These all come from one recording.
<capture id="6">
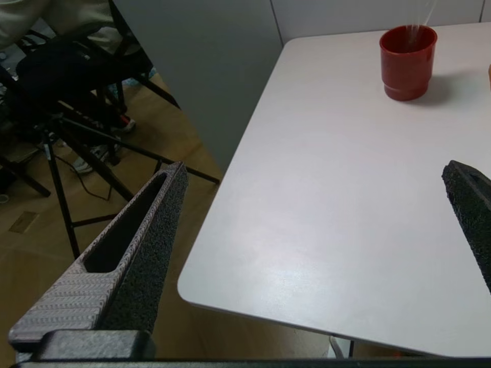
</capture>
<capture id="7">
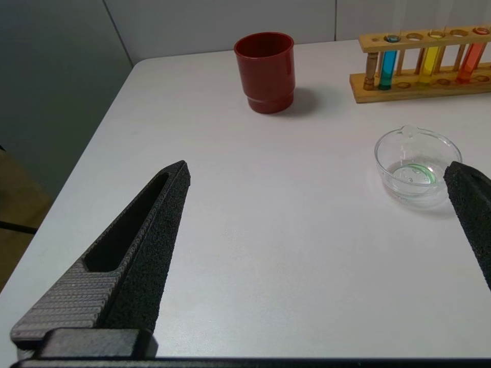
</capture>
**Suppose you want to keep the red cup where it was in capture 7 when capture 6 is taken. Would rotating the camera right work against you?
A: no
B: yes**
A

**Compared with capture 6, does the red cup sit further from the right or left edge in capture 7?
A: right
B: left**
A

